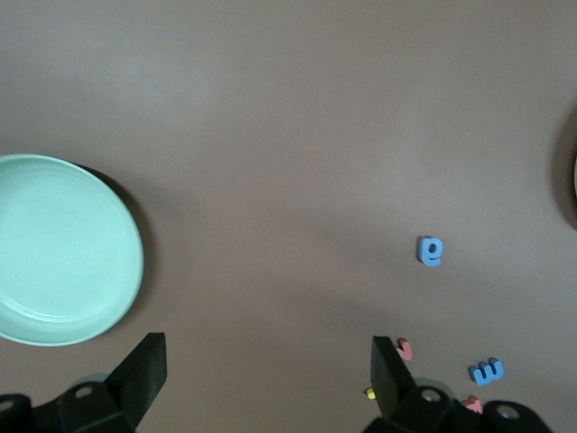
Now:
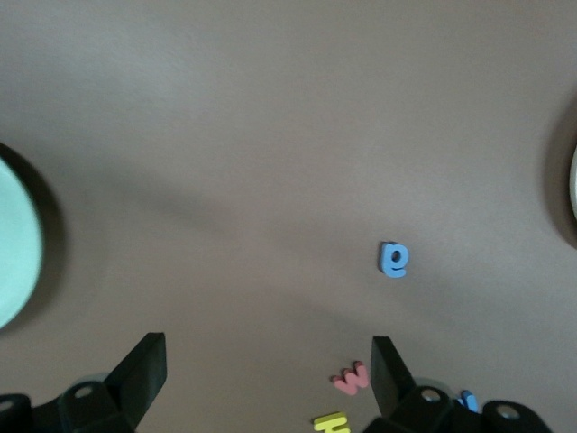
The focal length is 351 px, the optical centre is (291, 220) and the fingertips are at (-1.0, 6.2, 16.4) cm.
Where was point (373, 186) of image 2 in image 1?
[411, 190]
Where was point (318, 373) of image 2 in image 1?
[365, 352]
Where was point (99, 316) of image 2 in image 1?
[187, 310]
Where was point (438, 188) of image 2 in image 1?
[465, 188]
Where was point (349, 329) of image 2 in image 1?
[393, 312]
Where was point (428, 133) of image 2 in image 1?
[454, 143]
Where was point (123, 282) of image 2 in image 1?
[205, 281]
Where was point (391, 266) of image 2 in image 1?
[428, 256]
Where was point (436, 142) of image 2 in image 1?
[461, 150]
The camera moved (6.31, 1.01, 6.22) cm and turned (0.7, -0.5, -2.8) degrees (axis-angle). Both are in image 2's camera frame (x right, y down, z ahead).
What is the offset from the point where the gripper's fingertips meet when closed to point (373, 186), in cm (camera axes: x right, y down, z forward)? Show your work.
Match in image 1: (411, 190)
Lens distortion: small
With the camera's turn undone = (411, 190) rotated by (-0.7, 0.5, 2.8) degrees = (416, 200)
Disparity in x = 416 - 373 = 43 px
Pixels from centre = 416 - 291 = 125 px
Depth = (focal length * move right - pixels from centre * move ahead) / disparity = (351 * 6.31 - 125 * 6.22) / 43 = (2214.81 - 777.5) / 43 = 1437.31 / 43 = 33.4 cm
Right of the camera = (x - centre x) * depth / focal length = (373 - 291) * 33.4 / 351 = 7.8 cm
Down from the camera = (y - centre y) * depth / focal length = (186 - 220) * 33.4 / 351 = -3.2 cm
Offset = (right, down, depth) - fingertips = (7.8, -3.2, 33.4) - (-1.0, 6.2, 16.4) = (8.8, -9.4, 17.0) cm
Between the fingers? no
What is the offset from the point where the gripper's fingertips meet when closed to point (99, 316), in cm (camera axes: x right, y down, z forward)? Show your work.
Match in image 1: (187, 310)
Lens distortion: small
With the camera's turn undone = (187, 310) rotated by (-0.7, 0.5, 2.8) degrees = (186, 309)
Disparity in x = 186 - 99 = 87 px
Pixels from centre = 186 - 291 = -105 px
Depth = (focal length * move right - pixels from centre * move ahead) / disparity = (351 * 6.31 - (-105) * 6.22) / 87 = (2214.81 - (-653.1)) / 87 = 2867.91 / 87 = 33.0 cm
Right of the camera ~ -18.3 cm
Down from the camera ~ 9.1 cm
Offset = (right, down, depth) - fingertips = (-18.3, 9.1, 33.0) - (-1.0, 6.2, 16.4) = (-17.3, 2.9, 16.6) cm
Between the fingers? no
